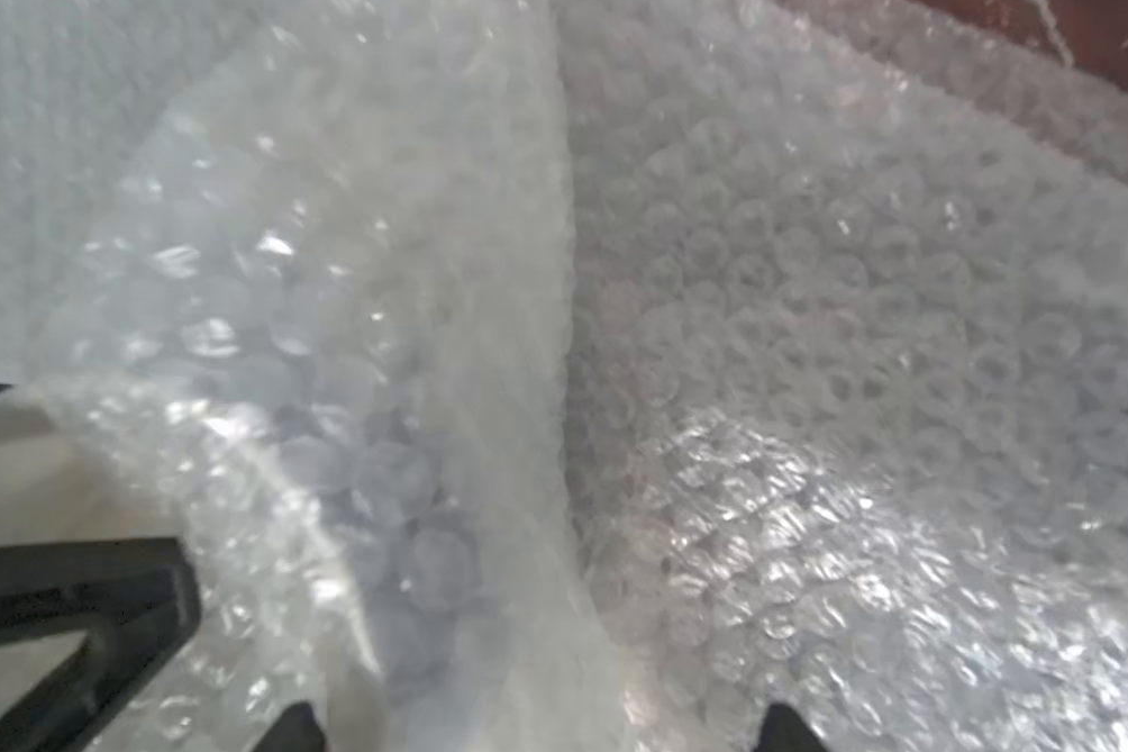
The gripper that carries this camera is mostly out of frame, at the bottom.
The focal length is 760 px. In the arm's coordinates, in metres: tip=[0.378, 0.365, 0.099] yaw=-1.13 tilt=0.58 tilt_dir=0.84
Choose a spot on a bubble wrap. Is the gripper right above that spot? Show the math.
Bubble wrap: at (1086, 445)
Going straight down, the gripper lands at: (626, 573)
Gap right in the image ≈ 0.091 m
Gap up in the image ≈ 0.030 m
Image right, in the arm's axes = (cos(yaw), sin(yaw)) = (cos(-1.13), sin(-1.13)) = (0.427, -0.904)
Image up, in the arm's axes = (-sin(yaw), cos(yaw)) = (0.904, 0.427)
Move = gap right * image right + gap up * image up = 0.091 * (0.427, -0.904) + 0.030 * (0.904, 0.427) = (0.066, -0.069) m
New position = tip + move = (0.378, 0.365) + (0.066, -0.069) = (0.444, 0.296) m
Distance to move = sqrt(0.066^2 + (-0.069)^2) = 0.095 m
Lined up (within 0.02 m)? 0.095 >= 0.02, so no
